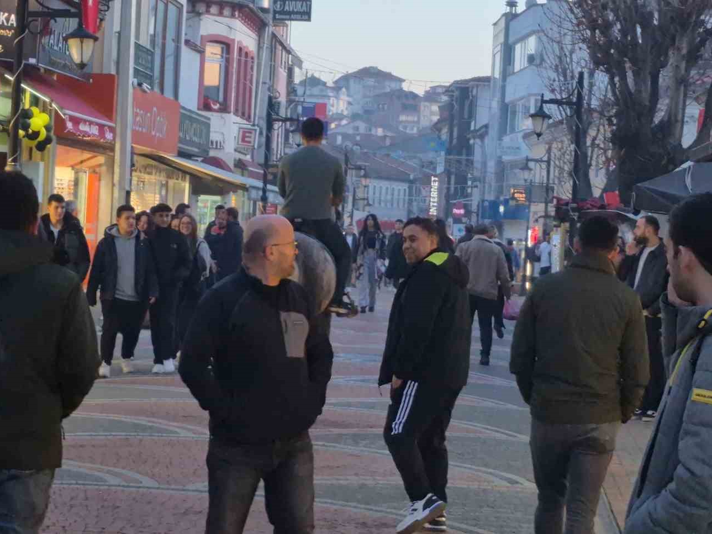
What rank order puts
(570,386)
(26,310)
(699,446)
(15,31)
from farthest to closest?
1. (15,31)
2. (570,386)
3. (26,310)
4. (699,446)

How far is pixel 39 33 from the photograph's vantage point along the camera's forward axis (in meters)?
21.9

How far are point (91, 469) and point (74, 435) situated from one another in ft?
4.94

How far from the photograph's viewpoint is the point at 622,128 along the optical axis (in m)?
24.4

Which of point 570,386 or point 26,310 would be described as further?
point 570,386

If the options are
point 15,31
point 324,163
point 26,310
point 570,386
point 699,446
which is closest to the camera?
point 699,446

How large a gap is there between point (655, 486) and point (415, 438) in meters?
4.10

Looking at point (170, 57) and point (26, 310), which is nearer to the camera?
point (26, 310)

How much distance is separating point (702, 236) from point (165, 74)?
33193mm

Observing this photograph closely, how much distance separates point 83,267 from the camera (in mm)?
14562

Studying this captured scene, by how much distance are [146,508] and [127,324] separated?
712 cm

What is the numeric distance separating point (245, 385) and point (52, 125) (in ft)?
58.9

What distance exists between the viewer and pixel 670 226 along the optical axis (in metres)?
3.72

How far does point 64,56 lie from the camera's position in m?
24.3

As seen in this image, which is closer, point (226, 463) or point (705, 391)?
point (705, 391)

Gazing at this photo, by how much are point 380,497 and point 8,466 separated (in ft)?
14.6

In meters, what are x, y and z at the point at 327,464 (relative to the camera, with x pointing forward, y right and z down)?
(10.07, -0.22, 1.51)

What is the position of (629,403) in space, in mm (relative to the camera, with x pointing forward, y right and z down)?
(6651, 1387, 695)

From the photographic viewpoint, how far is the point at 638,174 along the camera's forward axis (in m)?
25.2

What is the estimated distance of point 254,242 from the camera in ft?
18.1

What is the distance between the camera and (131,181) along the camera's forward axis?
1178 inches

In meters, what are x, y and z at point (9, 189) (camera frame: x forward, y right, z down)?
(5.08, -1.34, -0.30)

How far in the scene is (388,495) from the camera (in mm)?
9045
